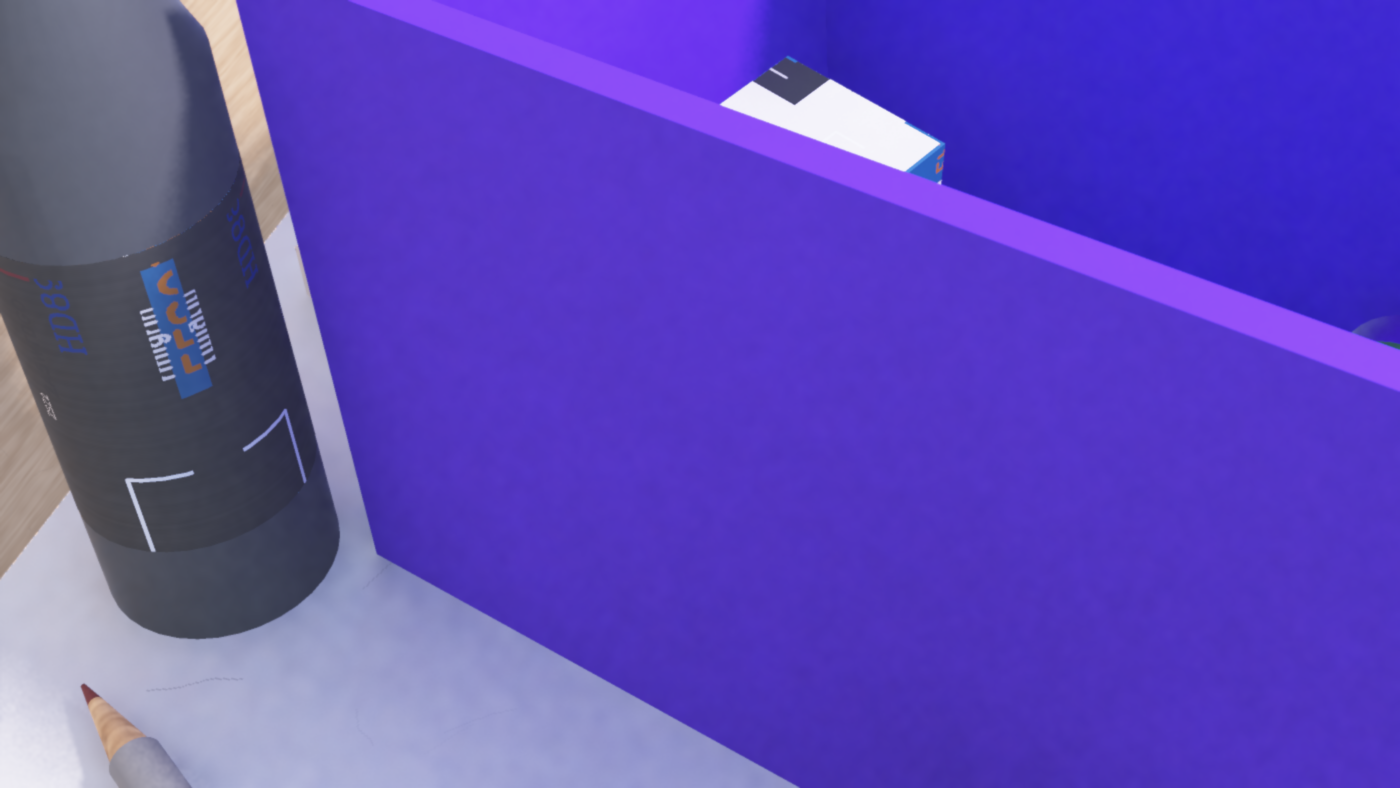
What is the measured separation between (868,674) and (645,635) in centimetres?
8.3

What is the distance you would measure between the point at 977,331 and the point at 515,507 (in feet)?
0.66

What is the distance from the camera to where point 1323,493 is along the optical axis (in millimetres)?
377

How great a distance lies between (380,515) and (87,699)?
0.10 metres

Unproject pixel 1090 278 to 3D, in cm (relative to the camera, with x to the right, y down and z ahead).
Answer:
(7.5, -2.2, 38.2)

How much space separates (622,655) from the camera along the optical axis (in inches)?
22.97

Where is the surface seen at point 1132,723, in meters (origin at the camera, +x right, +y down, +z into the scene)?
(0.099, 0.076, 0.454)

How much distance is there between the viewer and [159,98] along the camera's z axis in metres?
0.51

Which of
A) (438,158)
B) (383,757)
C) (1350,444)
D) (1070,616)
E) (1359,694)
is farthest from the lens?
(383,757)

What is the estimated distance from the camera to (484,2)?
22.46 inches

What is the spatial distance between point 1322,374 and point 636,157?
0.16 meters

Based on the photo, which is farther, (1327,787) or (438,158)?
(438,158)

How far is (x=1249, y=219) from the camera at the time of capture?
0.67 m

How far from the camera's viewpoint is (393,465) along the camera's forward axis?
1.974 ft

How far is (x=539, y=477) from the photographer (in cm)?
55.3

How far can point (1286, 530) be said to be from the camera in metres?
0.39

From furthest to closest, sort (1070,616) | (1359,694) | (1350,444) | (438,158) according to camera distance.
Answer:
1. (438,158)
2. (1070,616)
3. (1359,694)
4. (1350,444)

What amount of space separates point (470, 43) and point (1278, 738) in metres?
0.24

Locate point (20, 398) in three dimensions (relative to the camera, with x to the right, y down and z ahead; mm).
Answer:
(-364, 2, 1059)

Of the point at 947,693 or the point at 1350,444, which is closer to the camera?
the point at 1350,444

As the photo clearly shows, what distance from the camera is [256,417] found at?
0.58 m

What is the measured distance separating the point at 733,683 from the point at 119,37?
0.779 ft

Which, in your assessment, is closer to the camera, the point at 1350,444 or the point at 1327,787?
the point at 1350,444
